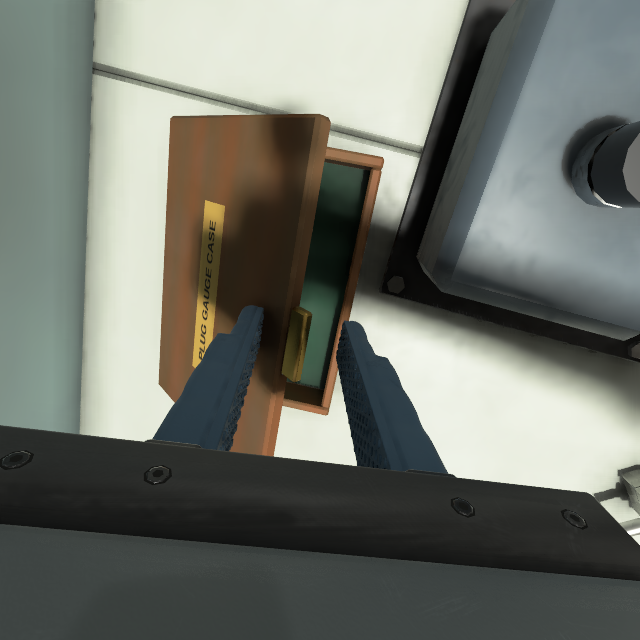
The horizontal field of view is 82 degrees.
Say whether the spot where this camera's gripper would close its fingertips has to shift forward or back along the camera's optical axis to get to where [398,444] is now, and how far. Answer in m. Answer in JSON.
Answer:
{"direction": "back", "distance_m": 0.103}

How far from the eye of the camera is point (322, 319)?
0.339 m

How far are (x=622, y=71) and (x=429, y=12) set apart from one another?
0.486 feet

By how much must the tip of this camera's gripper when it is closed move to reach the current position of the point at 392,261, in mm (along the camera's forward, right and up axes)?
(110, 74, 58)

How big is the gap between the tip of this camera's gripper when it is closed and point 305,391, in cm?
15.6

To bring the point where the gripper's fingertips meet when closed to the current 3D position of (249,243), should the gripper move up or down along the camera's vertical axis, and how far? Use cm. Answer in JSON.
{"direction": "up", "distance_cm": 5.1}

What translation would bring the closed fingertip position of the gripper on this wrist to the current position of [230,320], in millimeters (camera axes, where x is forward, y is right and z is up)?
(22, -45, 7)

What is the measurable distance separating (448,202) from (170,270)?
0.210 meters

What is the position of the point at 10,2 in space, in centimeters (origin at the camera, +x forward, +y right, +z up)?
(22.8, -19.3, 19.8)

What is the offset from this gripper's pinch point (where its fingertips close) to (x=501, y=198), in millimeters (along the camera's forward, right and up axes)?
(0, 114, 77)

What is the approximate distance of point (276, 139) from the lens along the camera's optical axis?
0.181 m

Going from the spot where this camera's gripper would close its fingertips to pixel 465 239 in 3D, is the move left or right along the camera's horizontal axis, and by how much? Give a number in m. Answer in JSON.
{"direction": "right", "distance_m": 0.097}

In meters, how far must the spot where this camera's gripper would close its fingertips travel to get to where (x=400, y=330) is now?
0.160

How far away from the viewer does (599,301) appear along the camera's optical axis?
0.718ft

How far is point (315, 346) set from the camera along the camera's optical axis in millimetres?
348

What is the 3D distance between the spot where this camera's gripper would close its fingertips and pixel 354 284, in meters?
0.099

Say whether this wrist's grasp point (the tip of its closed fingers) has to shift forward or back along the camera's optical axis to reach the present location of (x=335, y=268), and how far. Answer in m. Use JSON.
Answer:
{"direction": "forward", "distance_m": 0.115}

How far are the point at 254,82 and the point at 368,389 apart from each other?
0.278 m

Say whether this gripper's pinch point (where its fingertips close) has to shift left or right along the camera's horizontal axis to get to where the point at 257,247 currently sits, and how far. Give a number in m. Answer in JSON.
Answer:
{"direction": "left", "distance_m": 0.024}

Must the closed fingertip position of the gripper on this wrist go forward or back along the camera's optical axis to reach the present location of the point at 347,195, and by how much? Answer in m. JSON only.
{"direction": "forward", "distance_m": 0.096}
